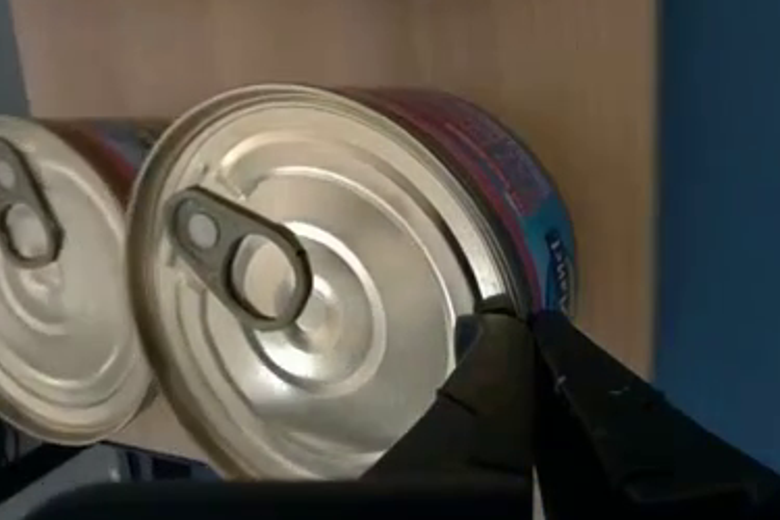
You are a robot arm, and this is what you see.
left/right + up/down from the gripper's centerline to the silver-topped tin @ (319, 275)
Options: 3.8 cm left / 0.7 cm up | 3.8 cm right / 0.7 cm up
3.8 cm left / 0.7 cm up

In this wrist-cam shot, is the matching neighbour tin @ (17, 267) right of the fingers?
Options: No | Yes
No

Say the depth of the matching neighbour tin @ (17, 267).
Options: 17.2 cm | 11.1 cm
17.2 cm

